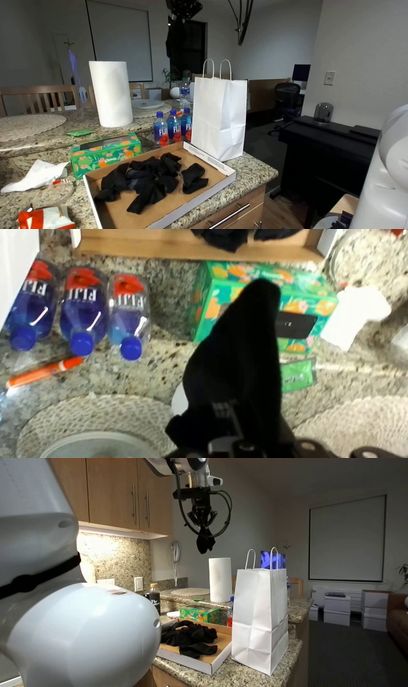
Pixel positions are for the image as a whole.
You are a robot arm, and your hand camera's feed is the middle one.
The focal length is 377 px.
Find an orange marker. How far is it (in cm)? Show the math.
Pixel: (44, 371)
Endpoints: (6, 386), (83, 358)
Size in the image = sqrt((83 - 6)**2 + (386 - 358)**2) = 82 px
Physical size ~ 13.0 cm
Distance = focal length * physical size / size in the image = 377 * 13.0 / 82 = 59.8 cm
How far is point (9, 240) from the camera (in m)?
0.422
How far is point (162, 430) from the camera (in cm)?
75.2
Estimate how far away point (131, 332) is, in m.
0.540
